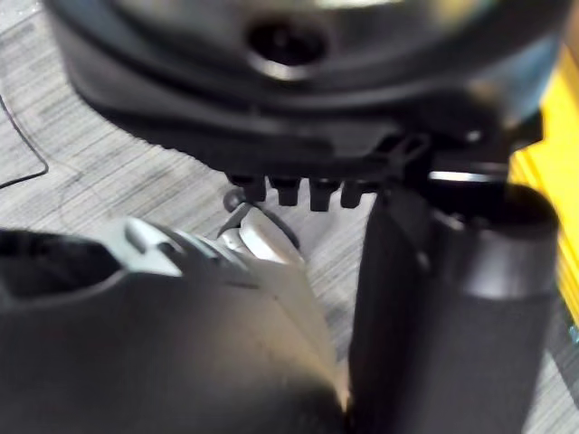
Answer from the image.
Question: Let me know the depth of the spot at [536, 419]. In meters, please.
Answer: It's roughly 0.812 meters from the lens.

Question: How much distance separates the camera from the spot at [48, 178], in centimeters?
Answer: Close to 56.2 centimeters.

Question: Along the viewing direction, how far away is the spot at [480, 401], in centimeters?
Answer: 4.2 centimeters from the camera.

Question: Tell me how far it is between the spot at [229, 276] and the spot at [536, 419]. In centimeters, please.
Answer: Looks like 116.4 centimeters.

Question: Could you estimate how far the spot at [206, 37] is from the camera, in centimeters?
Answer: It's 4.0 centimeters away.

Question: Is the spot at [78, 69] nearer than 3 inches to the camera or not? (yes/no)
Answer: Yes

